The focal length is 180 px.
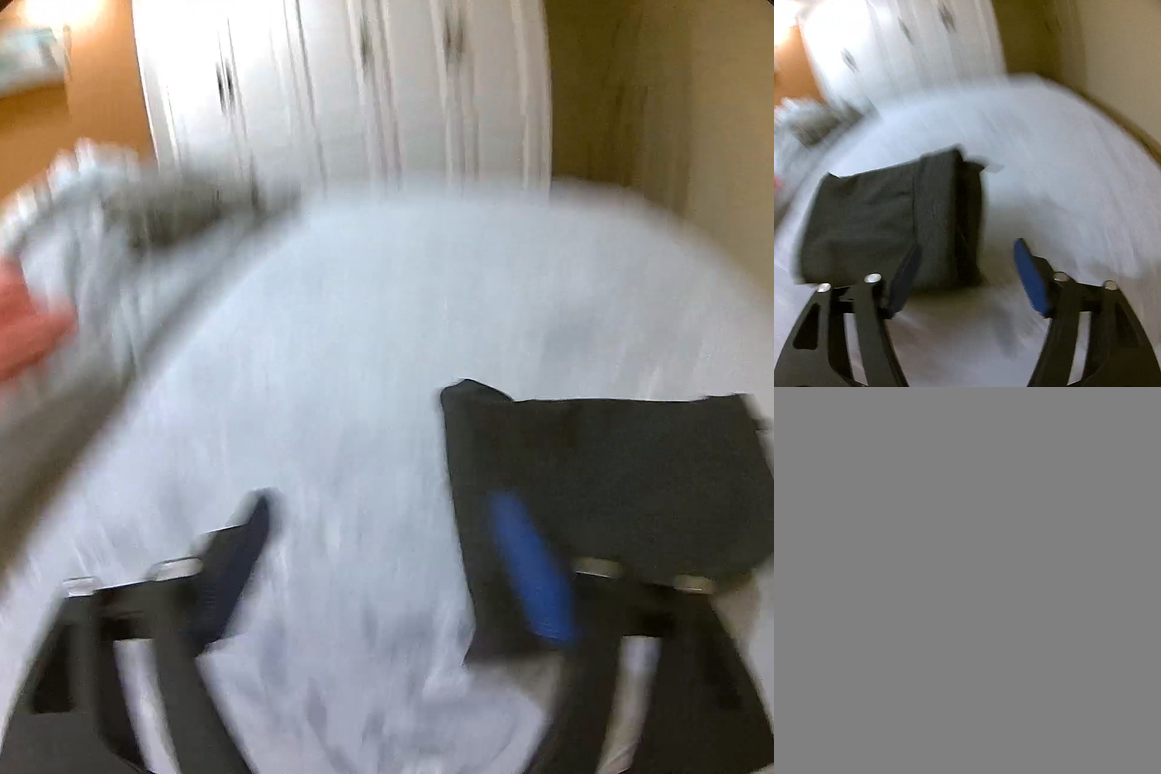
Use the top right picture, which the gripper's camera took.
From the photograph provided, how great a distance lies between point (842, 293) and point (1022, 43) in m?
4.019

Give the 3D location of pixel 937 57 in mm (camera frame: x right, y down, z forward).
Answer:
(-299, -1375, 1462)

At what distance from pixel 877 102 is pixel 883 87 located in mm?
206

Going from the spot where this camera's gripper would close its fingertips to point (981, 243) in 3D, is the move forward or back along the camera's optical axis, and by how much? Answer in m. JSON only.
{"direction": "forward", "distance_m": 0.109}

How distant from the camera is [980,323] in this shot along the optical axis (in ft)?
0.536

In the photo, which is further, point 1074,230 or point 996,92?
point 996,92

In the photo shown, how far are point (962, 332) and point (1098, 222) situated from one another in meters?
0.231

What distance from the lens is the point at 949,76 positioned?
5.313 feet

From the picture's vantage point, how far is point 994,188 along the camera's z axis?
0.313 meters

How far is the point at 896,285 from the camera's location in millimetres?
72

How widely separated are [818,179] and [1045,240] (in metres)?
0.776

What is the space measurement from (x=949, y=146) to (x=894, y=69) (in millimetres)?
1778

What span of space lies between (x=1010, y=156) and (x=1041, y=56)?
12.152 feet

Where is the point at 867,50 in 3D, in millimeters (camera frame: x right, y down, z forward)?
(-1085, -1569, 1314)

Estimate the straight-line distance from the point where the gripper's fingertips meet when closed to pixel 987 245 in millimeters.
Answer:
113

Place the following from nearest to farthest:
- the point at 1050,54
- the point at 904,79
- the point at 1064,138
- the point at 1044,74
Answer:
1. the point at 1064,138
2. the point at 904,79
3. the point at 1050,54
4. the point at 1044,74

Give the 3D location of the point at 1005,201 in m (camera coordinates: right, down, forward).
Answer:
(0.059, 0.012, 0.285)

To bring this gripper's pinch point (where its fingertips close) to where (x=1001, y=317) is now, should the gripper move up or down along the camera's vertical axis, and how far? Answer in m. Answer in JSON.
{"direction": "down", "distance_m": 0.098}

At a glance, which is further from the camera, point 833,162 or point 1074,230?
point 833,162

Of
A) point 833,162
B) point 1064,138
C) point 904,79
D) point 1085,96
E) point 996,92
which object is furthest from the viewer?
point 1085,96

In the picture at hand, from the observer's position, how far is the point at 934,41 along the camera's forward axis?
1.334m

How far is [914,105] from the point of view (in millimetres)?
918

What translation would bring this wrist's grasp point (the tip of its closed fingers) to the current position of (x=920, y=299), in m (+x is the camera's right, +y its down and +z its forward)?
(-0.059, 0.095, 0.065)

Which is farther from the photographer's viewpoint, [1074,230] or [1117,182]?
[1117,182]

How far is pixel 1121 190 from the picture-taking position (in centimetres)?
24.0

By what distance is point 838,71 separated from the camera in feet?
4.671

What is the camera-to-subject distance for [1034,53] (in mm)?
2629
